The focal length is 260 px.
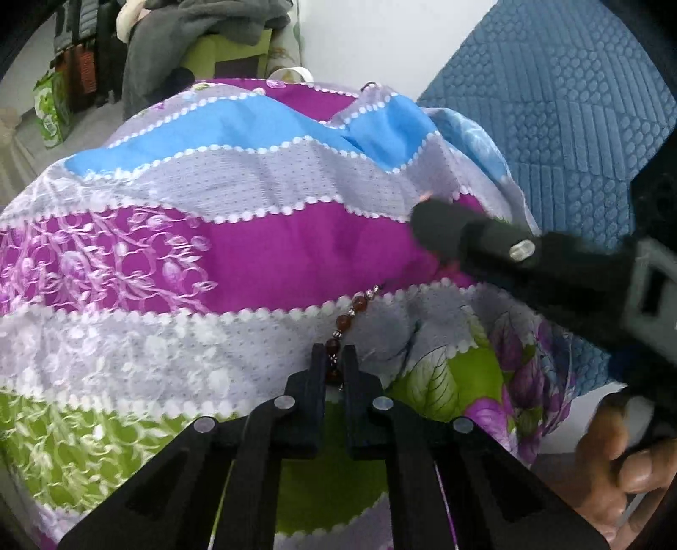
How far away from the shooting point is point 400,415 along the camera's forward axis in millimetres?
68

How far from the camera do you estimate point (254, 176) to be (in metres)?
0.154

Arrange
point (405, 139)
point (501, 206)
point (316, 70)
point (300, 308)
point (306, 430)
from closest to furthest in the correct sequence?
point (306, 430)
point (300, 308)
point (501, 206)
point (405, 139)
point (316, 70)

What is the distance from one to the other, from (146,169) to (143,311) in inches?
4.00

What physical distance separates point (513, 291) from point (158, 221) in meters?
0.163

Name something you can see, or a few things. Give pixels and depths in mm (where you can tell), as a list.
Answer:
- quilted blue bedcover (563, 127)
- wavy-striped cotton bedsheet (262, 250): 139 mm
- dark-red beaded bracelet (345, 315)

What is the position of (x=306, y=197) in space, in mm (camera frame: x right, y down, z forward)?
(-16, -54, 156)

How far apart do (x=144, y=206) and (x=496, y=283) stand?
0.169 metres

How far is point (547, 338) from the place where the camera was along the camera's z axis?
0.499 feet

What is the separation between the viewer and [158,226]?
0.116m

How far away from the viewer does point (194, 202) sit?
0.138 meters

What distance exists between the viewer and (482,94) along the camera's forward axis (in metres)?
0.165

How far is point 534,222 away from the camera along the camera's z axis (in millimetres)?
164

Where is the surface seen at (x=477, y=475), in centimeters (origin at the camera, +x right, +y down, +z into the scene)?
(3.4, 4.4, 4.1)

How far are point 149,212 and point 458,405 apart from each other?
0.690 ft

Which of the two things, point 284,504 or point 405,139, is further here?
point 405,139

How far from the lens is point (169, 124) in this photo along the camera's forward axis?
150 mm

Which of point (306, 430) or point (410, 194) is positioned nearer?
point (306, 430)
